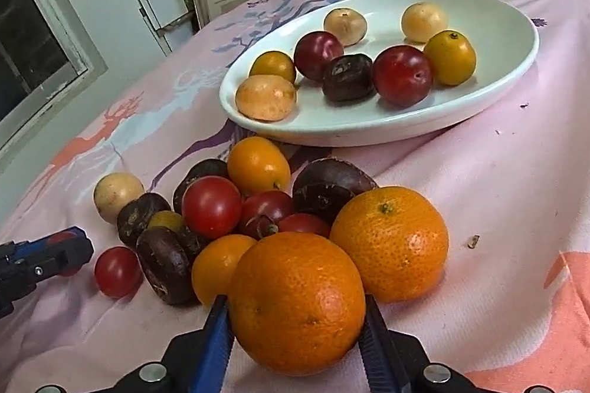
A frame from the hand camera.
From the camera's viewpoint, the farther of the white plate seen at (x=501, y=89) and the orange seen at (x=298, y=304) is the white plate.
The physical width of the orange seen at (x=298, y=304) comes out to 0.041 meters.
